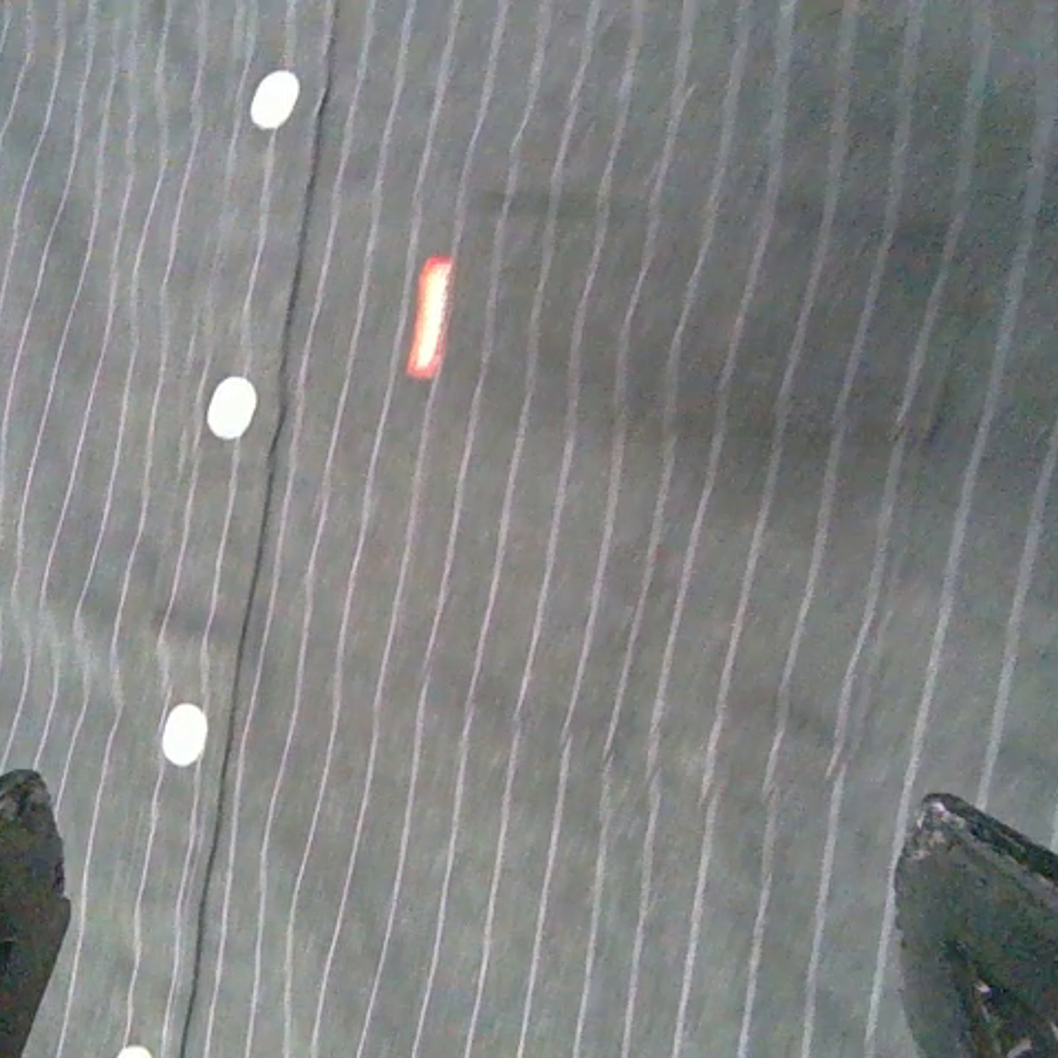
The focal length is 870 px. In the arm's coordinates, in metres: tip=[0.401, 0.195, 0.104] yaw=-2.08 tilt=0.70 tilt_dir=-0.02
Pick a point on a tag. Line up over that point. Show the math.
Tag: pixel (430, 316)
Where the gripper would land: (646, 730)
Offset right in the picture ≈ -0.047 m
Offset up in the picture ≈ 0.094 m
Picture right, in the arm's axes = (cos(yaw), sin(yaw)) = (cos(-2.08), sin(-2.08)) = (-0.487, -0.873)
Picture up, in the arm's axes = (-sin(yaw), cos(yaw)) = (0.873, -0.487)
Move = offset right × picture right + offset up × picture up = -0.047 × (-0.487, -0.873) + 0.094 × (0.873, -0.487) = (0.105, -0.005) m
New position = tip + move = (0.401, 0.195) + (0.105, -0.005) = (0.506, 0.190) m
Length of the move = √(0.105² + (-0.005)²) = 0.105 m
Lined up before the move (within 0.02 m)? 0.105 ≥ 0.02, so no
